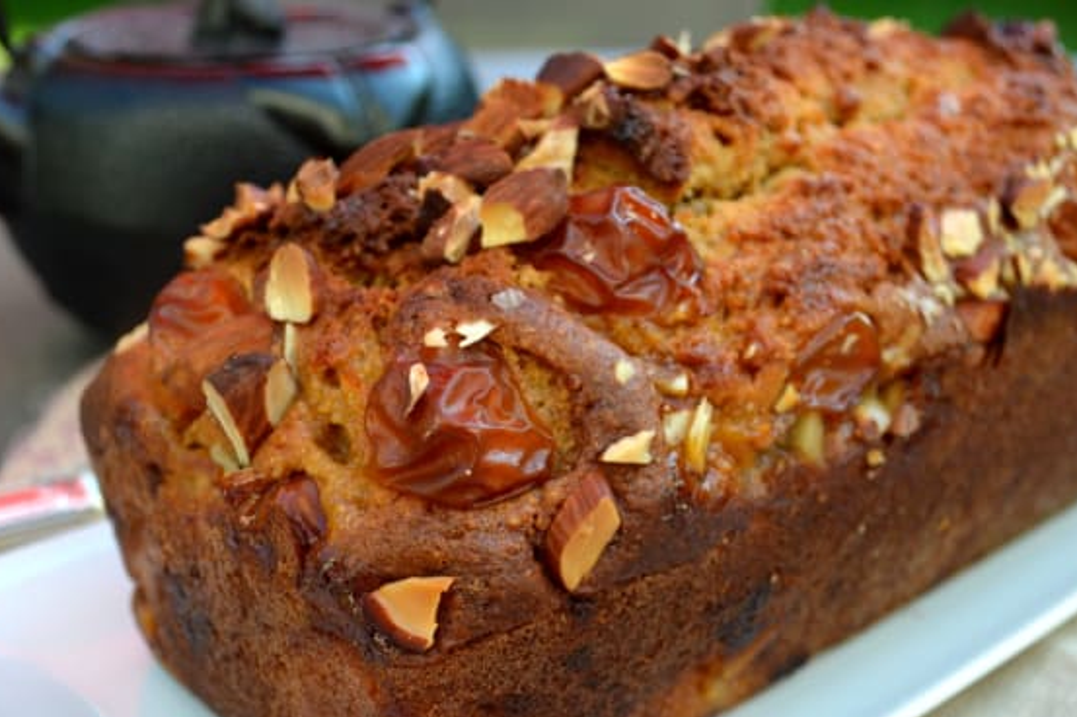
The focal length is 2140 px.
How far away from the viewer does the spot at column 608, row 213 sit?
Answer: Around 12.8 inches.
In the actual world, the spot at column 550, row 392 is how far from the sliced almond near column 583, row 530?
Answer: Around 0.9 inches.
How far are the spot at column 131, row 380 and the spot at column 608, row 213 from each other?
Answer: Around 3.2 inches.
Less than 6 inches between the lens and the sliced almond near column 583, row 530? (yes/no)
Answer: No.
How far from the camera would you say the spot at column 90, row 696 is?
Answer: Around 13.8 inches.
the spot at column 550, row 392 further than 20 inches from cam
(yes/no)
Answer: No.
What's the distance from my viewpoint to the spot at column 131, row 380?
Answer: Around 13.4 inches.
